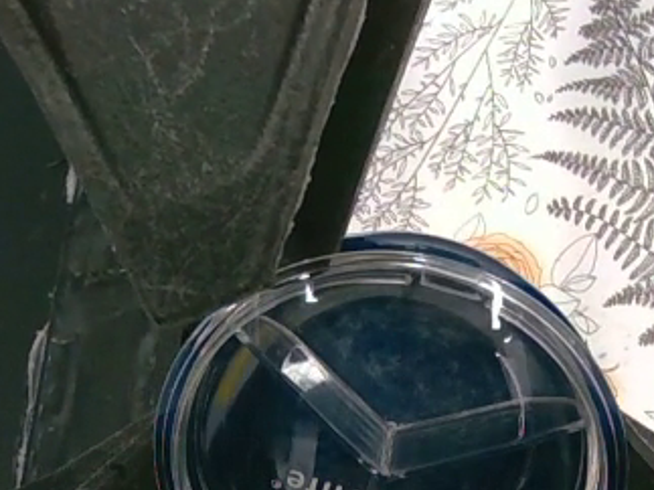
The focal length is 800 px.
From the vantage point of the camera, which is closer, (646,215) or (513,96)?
(646,215)

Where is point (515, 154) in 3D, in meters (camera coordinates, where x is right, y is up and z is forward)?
(0.077, 0.036, 0.322)

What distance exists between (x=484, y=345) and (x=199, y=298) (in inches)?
2.23

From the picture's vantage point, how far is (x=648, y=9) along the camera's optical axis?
32.6 cm

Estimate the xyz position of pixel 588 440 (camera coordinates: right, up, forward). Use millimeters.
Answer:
(41, -31, 121)

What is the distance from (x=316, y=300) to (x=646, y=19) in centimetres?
26.0

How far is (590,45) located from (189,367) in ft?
0.852

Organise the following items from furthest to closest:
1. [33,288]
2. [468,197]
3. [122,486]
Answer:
[33,288], [468,197], [122,486]

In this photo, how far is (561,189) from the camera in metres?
0.312

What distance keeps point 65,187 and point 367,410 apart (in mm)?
287

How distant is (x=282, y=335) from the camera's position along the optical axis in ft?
0.414

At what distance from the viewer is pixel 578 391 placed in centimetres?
12.2

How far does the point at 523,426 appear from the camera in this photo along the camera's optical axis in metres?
0.122

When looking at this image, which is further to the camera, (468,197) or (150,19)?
(468,197)

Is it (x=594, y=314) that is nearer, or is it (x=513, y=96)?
(x=594, y=314)

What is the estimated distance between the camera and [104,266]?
360 mm

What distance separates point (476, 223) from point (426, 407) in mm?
202

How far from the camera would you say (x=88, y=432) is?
0.338 meters

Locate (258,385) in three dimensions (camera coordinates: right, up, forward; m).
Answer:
(-0.011, -0.022, 0.126)

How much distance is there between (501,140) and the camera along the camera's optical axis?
326mm

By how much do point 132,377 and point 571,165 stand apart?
202 millimetres

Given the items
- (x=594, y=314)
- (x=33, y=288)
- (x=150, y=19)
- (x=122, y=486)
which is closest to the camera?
(x=150, y=19)

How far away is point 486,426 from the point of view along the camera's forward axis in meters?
0.122
